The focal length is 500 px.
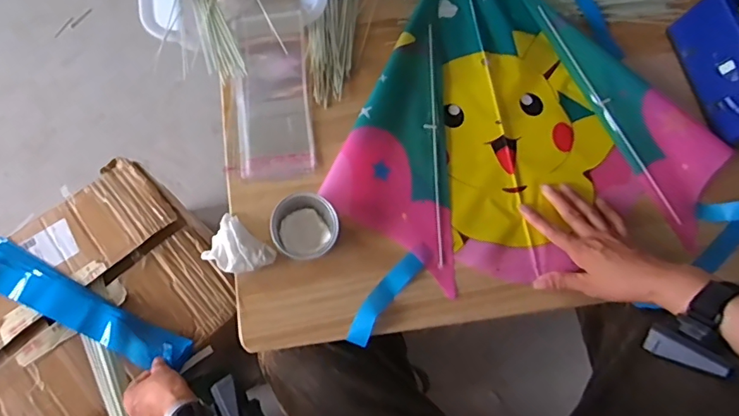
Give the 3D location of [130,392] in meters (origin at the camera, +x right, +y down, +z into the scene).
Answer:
(-0.315, 0.242, 0.630)

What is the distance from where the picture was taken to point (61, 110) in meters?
1.199

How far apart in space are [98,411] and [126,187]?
1.163 ft

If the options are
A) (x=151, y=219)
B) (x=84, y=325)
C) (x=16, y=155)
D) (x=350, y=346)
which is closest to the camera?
(x=350, y=346)

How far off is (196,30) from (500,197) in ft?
1.523

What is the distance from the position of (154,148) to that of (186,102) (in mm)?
149

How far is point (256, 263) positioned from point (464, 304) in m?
0.263

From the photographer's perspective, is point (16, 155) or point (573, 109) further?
point (16, 155)

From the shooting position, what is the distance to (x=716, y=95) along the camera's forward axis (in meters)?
0.774

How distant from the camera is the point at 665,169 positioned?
75.2cm

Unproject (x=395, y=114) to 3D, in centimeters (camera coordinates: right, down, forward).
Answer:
(3.3, -13.3, 70.0)

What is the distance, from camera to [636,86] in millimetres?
764

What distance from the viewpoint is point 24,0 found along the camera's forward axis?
1.297 meters

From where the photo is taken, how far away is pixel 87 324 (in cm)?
71.0

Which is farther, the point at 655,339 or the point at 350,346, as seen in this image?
the point at 350,346

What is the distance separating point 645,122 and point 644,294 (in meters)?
0.297

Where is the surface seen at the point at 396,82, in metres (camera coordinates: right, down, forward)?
(0.035, -0.182, 0.714)

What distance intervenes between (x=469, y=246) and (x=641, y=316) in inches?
10.02

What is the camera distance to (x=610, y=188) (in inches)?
28.94

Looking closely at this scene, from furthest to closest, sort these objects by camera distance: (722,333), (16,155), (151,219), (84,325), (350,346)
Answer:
(16,155)
(151,219)
(84,325)
(350,346)
(722,333)

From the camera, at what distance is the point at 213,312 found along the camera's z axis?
2.576ft

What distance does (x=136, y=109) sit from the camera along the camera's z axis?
1213 millimetres

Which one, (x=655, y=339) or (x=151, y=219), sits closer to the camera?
(x=655, y=339)
